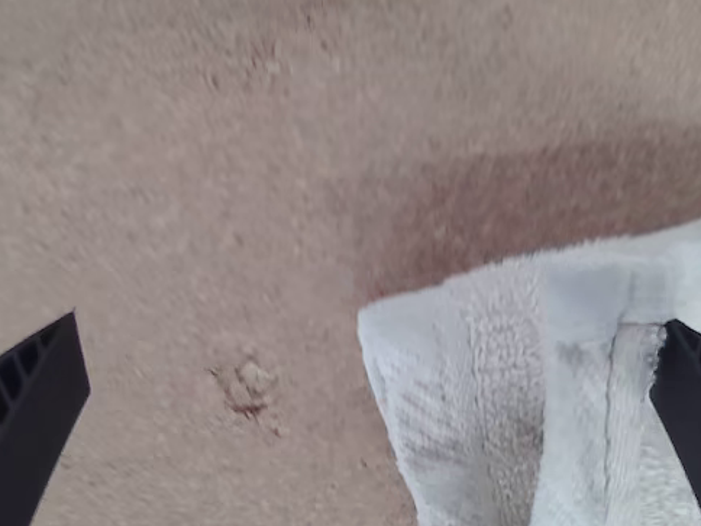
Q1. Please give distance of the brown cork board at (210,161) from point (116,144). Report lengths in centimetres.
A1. 2.3cm.

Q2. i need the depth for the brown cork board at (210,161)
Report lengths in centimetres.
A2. 17.6cm.

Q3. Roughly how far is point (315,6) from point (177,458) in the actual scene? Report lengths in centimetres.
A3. 10.9cm.

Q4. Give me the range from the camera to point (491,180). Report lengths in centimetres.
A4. 18.2cm.

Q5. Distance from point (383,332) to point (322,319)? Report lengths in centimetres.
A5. 1.5cm.

